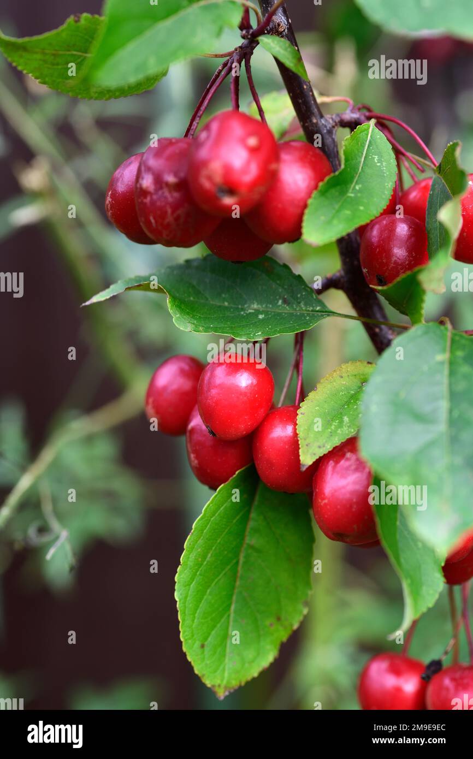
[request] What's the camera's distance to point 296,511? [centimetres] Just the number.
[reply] 26.1
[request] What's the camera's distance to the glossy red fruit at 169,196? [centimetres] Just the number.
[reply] 20.5
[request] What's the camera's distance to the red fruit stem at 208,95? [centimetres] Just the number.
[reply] 21.9
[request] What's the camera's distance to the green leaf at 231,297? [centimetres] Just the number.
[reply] 25.1
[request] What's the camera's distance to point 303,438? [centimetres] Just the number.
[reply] 22.2
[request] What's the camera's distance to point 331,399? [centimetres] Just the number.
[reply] 22.7
